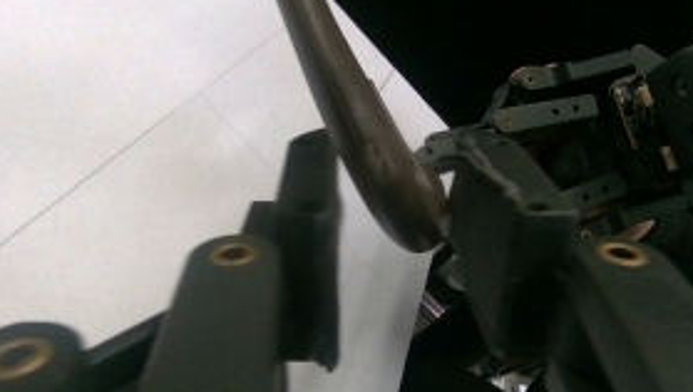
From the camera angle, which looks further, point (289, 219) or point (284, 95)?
point (284, 95)

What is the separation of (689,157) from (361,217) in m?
0.211

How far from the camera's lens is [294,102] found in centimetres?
38.6

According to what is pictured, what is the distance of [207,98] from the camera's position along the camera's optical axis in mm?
325

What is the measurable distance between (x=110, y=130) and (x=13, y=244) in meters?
0.078

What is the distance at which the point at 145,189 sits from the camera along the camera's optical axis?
26.1 cm

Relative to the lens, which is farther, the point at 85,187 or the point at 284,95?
the point at 284,95

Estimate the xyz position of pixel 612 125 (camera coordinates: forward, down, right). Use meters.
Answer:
(0.221, -0.029, 0.110)

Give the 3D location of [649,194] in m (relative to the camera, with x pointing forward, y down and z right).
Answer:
(0.218, -0.001, 0.125)

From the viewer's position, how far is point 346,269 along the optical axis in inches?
13.22

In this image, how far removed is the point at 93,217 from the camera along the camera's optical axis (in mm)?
234

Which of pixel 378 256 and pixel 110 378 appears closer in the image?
pixel 110 378

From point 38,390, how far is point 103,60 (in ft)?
0.853

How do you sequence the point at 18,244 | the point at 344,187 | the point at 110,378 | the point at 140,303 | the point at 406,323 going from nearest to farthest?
the point at 110,378, the point at 18,244, the point at 140,303, the point at 406,323, the point at 344,187

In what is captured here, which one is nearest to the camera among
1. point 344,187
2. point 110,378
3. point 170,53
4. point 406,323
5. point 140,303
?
point 110,378

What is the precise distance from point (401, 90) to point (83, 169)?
0.343 metres

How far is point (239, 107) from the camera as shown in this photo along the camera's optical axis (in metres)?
0.341

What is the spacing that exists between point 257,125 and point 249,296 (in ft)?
0.927

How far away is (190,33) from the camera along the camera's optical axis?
0.344 meters

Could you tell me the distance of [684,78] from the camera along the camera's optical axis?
0.658 ft

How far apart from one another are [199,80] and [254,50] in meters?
0.069

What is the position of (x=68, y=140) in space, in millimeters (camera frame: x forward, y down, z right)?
(245, -25, -124)

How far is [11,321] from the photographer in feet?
0.626
